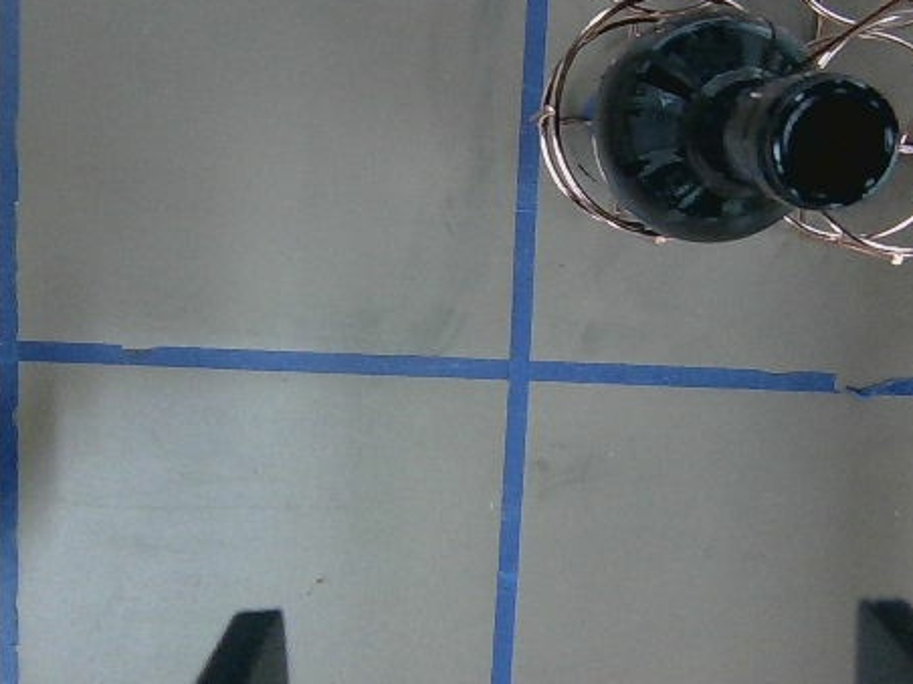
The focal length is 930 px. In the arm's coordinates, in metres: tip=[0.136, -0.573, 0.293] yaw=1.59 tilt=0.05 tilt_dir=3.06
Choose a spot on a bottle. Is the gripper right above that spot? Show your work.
Bottle: at (722, 134)
Where the gripper would land: (519, 375)
Offset right in the image ≈ 0.045 m
Offset up in the image ≈ 0.090 m
Image right, in the arm's axes = (cos(yaw), sin(yaw)) = (cos(1.59), sin(1.59)) = (-0.019, 1.000)
Image up, in the arm's axes = (-sin(yaw), cos(yaw)) = (-1.000, -0.019)
Move = offset right × image right + offset up × image up = 0.045 × (-0.019, 1.000) + 0.090 × (-1.000, -0.019) = (-0.091, 0.043) m
Goal = tip + move = (0.136, -0.573) + (-0.091, 0.043) = (0.045, -0.530) m
Length of the move = √((-0.091)² + 0.043²) = 0.101 m
Lined up (within 0.02 m)? 0.101 ≥ 0.02, so no
